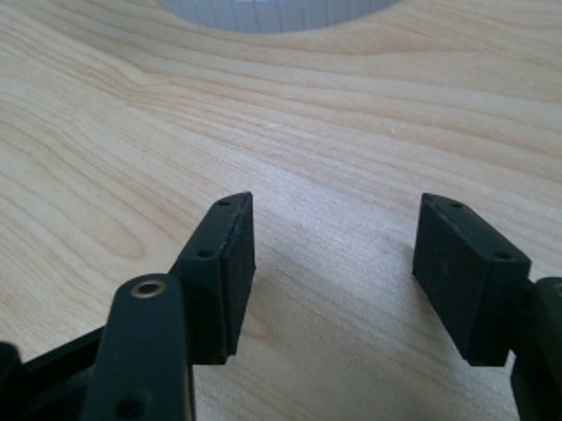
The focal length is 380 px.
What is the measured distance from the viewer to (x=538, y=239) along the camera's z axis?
0.106 m

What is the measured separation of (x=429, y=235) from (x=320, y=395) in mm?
48

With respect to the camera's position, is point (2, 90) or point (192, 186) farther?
point (2, 90)

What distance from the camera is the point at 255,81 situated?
0.511ft

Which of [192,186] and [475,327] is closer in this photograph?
[475,327]

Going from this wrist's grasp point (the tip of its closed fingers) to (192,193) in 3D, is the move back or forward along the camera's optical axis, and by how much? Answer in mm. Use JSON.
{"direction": "forward", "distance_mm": 21}

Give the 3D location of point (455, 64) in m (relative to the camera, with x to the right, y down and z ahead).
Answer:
(0.069, -0.058, 0.146)

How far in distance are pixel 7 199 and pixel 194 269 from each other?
111 millimetres

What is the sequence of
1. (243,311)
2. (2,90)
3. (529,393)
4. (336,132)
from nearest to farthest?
(529,393), (243,311), (336,132), (2,90)

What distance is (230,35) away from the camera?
173 mm

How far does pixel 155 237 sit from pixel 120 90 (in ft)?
0.250

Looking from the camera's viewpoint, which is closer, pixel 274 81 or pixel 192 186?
pixel 192 186

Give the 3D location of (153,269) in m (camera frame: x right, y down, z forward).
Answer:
(-0.039, 0.018, 0.120)

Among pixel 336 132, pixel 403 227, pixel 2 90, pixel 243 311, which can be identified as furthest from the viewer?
pixel 2 90

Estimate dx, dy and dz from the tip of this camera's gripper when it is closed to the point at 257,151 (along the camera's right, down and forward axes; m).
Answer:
(-0.024, -0.027, 0.026)

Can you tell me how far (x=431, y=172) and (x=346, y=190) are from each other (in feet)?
0.093

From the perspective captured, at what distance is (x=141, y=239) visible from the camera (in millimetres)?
126

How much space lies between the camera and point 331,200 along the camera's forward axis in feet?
0.403

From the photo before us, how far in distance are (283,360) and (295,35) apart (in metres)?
0.134

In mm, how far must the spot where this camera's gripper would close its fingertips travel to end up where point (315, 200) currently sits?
16

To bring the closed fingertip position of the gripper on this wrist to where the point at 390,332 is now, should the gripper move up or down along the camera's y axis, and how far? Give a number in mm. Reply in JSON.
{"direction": "down", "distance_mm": 26}

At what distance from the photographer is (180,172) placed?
13.8 centimetres

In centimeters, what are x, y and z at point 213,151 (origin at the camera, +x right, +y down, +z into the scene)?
(-2.4, -2.1, 14.0)

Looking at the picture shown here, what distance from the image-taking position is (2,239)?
0.440ft

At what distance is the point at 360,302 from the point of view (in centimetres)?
10.5

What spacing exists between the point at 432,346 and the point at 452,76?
0.334 ft

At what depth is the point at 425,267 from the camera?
97mm
